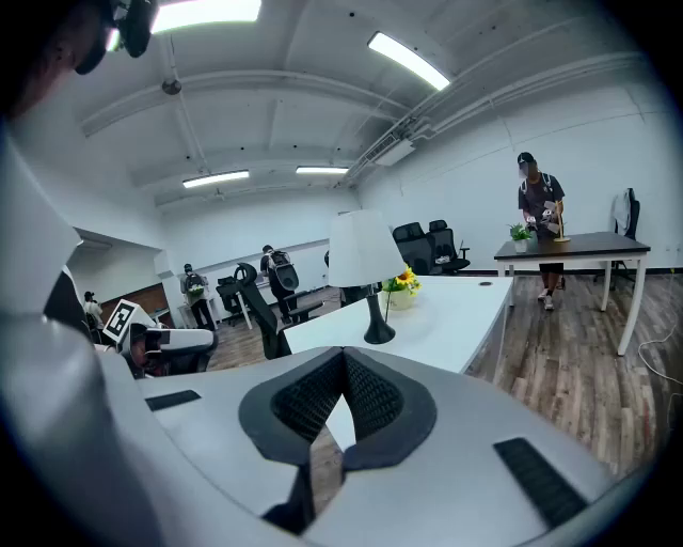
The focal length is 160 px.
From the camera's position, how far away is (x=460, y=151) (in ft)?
7.317

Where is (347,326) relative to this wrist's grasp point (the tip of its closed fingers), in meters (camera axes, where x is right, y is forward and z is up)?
(0.021, 0.503, -0.168)

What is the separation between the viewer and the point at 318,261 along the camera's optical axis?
15.826ft

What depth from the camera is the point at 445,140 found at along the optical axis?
2.360 meters

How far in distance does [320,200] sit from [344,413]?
5217 mm

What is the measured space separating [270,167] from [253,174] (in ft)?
1.746

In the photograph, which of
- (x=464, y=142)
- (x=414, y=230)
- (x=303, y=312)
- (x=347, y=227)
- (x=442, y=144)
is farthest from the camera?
(x=442, y=144)

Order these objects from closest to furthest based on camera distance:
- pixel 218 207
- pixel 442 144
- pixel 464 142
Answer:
1. pixel 464 142
2. pixel 442 144
3. pixel 218 207

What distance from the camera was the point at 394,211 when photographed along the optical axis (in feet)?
13.541

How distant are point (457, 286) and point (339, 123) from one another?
354.0 centimetres

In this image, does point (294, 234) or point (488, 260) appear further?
point (294, 234)

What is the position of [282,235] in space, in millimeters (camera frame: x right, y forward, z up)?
(-1740, 4360, 967)

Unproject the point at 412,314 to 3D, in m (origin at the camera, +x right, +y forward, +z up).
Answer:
(0.257, 0.565, -0.168)

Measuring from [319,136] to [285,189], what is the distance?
200.8 centimetres

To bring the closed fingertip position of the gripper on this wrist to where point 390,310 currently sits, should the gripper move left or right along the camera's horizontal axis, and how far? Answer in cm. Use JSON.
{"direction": "right", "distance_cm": 20.2}

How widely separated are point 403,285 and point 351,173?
14.989ft

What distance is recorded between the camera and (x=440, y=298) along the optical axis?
2.044 feet

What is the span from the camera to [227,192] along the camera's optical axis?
3486mm

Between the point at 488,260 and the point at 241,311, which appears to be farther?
the point at 241,311

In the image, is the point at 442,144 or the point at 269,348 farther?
the point at 442,144

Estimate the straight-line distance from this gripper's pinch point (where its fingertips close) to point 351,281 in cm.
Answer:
26.0

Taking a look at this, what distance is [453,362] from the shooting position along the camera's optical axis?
287 millimetres

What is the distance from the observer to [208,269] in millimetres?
3548

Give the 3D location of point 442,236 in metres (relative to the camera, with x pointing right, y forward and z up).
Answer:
(1.755, 2.589, 0.589)

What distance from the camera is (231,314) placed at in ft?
12.304

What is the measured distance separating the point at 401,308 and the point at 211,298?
451.2 cm

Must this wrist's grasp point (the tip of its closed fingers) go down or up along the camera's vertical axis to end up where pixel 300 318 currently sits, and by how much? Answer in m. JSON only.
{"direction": "down", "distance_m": 0.284}
